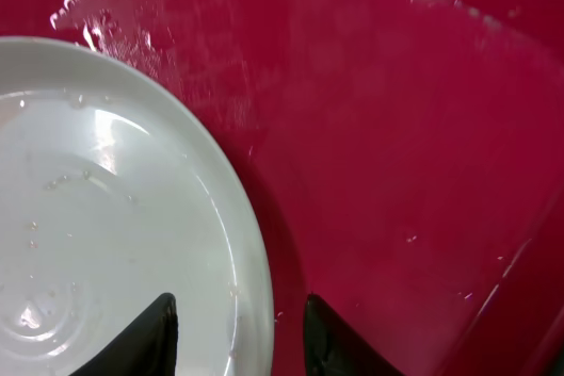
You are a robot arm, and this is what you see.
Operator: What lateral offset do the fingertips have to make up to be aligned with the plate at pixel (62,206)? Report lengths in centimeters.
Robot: 6.6 cm to the left
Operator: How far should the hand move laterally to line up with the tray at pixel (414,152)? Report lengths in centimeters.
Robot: 6.2 cm to the right
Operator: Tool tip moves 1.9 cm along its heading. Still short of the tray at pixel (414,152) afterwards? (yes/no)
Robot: Yes
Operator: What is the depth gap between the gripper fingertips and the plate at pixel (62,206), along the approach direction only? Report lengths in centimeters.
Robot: 4.0 cm
